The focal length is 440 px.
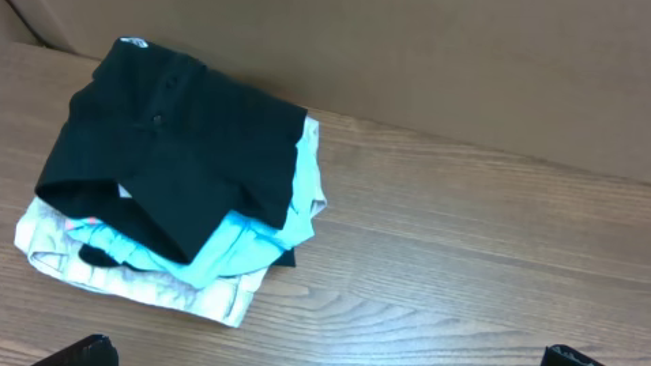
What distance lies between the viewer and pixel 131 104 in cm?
39.2

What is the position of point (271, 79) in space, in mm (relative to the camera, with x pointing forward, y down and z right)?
(590, -135, -70)

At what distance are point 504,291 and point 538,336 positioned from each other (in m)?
0.066

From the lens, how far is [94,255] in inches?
16.12

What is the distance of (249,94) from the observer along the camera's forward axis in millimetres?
433

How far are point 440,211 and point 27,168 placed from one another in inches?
20.72

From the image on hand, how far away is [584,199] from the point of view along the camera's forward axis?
63.1 centimetres

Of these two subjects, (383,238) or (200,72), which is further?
(383,238)

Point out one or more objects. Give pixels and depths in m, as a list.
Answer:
- black garment [166,148]: 0.375 m
- blue shirt [241,237]: 0.419 m

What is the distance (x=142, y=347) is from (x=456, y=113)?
1.539 feet

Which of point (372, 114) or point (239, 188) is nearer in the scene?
point (239, 188)

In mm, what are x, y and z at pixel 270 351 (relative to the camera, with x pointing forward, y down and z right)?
(489, 190, -62)

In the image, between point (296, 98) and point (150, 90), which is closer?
point (150, 90)

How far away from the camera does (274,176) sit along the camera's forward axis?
0.399 meters

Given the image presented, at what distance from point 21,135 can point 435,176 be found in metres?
0.543

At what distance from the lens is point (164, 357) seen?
1.549 feet

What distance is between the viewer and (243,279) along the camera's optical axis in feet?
1.481

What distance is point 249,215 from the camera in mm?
393
